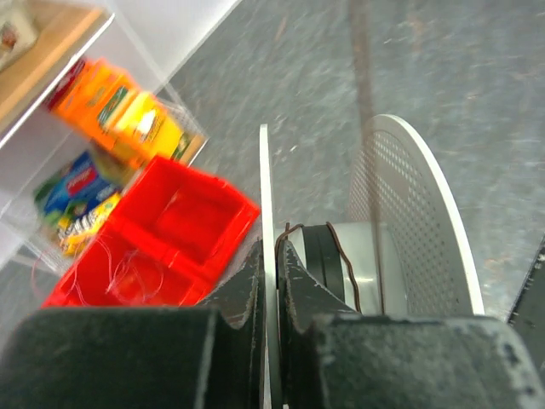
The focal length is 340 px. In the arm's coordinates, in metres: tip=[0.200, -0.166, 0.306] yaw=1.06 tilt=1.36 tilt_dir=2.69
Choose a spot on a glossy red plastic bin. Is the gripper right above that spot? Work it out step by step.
Glossy red plastic bin: at (165, 246)
Going straight down, the gripper lands at: (348, 331)
Gap right in the picture ≈ -0.210 m
Gap up in the picture ≈ 0.101 m
Picture right, in the arm's axes = (cos(yaw), sin(yaw)) = (cos(1.06), sin(1.06)) = (0.489, 0.872)
Picture up, in the arm's axes = (-sin(yaw), cos(yaw)) = (-0.872, 0.489)
Move = gap right × picture right + gap up × picture up = -0.210 × (0.489, 0.872) + 0.101 × (-0.872, 0.489) = (-0.191, -0.134) m
Target = tip + move = (0.200, -0.166) + (-0.191, -0.134) = (0.009, -0.300) m
Length of the move = √((-0.191)² + (-0.134)²) = 0.233 m
Lined up (within 0.02 m)? 0.233 ≥ 0.02, so no
